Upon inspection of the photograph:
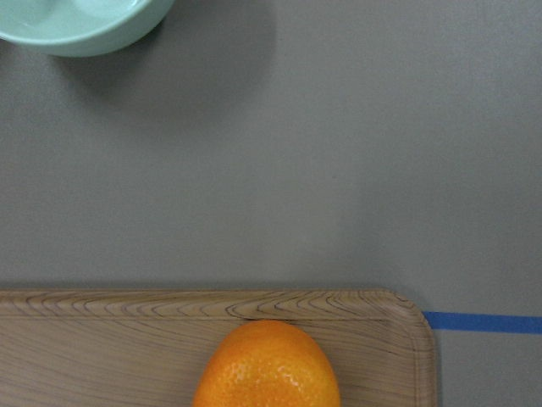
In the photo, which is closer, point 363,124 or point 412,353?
point 412,353

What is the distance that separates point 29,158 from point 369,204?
0.694ft

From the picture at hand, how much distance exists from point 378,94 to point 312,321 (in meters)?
0.142

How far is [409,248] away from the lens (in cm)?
23.7

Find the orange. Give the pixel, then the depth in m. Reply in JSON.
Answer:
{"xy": [267, 365], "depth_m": 0.179}

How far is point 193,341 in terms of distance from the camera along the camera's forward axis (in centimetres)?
22.0

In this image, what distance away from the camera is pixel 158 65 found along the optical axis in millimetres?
246

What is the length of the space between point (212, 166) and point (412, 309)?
144 mm

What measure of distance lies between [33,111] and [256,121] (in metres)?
0.140

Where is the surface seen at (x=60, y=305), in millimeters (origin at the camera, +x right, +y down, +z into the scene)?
(-120, 57, 224)

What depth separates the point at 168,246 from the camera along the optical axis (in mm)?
239

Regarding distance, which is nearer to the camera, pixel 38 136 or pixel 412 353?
pixel 412 353

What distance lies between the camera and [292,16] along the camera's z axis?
247 mm

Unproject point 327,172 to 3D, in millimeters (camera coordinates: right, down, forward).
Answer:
(34, -20, 241)

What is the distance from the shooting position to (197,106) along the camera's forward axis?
0.244 meters

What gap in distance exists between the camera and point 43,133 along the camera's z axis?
245 millimetres

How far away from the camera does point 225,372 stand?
181mm
